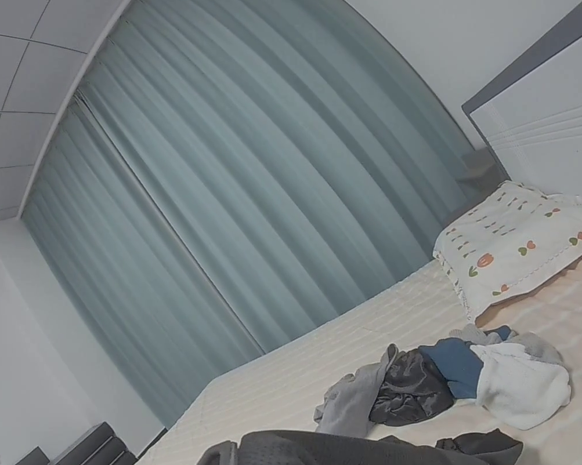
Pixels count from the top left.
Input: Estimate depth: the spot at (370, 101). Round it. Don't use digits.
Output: One hundred fifty-five centimetres
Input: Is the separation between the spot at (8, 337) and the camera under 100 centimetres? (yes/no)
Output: No
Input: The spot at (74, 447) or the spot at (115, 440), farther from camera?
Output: The spot at (115, 440)
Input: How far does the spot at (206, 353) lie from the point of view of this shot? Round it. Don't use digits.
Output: Two hundred ten centimetres
